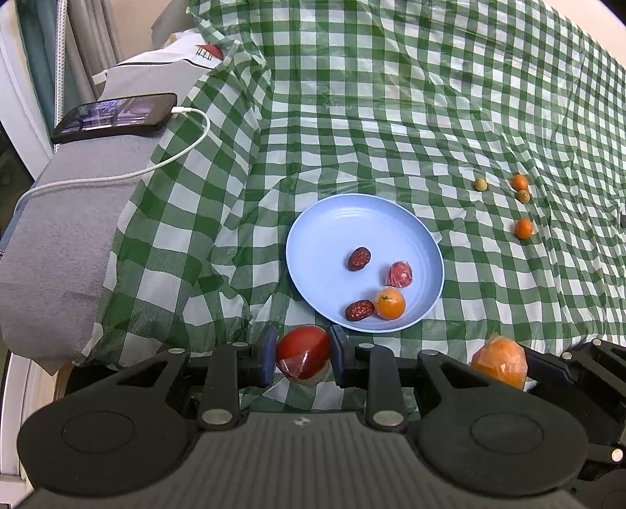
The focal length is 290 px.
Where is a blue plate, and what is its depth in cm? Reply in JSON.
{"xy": [342, 223], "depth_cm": 39.0}
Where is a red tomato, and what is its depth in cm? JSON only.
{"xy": [303, 351], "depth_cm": 13.0}
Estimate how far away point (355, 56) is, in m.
0.513
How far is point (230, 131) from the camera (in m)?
0.399
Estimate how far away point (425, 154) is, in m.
0.502
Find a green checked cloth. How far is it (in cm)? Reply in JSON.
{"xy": [401, 101], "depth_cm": 55.6}
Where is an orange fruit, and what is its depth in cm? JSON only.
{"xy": [390, 303], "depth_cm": 30.2}
